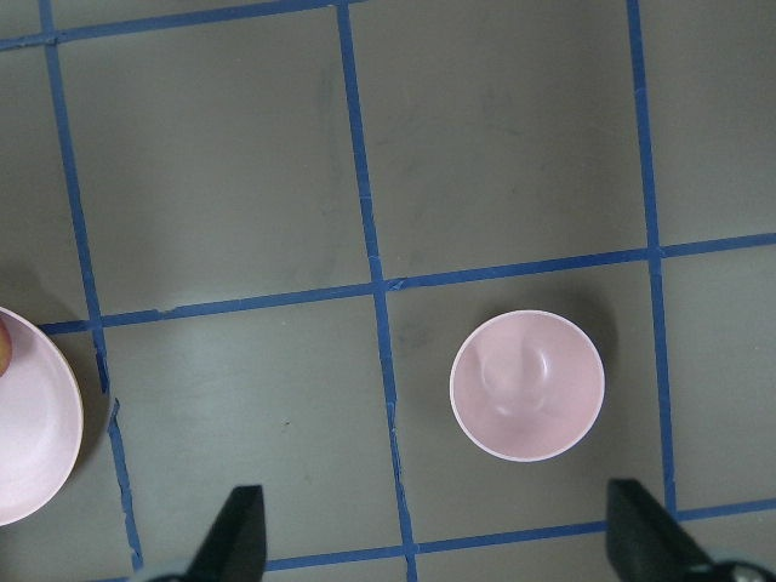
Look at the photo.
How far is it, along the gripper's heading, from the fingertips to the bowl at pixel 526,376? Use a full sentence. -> The remaining forward travel before the fingers are even with the bowl at pixel 526,376 is 32.3cm.
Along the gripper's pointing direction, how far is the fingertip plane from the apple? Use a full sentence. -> The apple lies ahead of the gripper tips, along the gripper axis, by 29.5cm.
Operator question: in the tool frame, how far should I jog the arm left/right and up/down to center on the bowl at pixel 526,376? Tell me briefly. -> Move the gripper 10.3cm to the right and 4.8cm down.
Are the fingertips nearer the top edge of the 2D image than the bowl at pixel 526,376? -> Nope.
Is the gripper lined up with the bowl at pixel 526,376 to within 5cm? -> Nope.
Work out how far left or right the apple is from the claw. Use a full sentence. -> Measured sideways from the fingers, the position of the apple is 32.9cm to the left.
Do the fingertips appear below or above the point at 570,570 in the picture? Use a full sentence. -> The fingertips appear above the point at 570,570 in the picture.
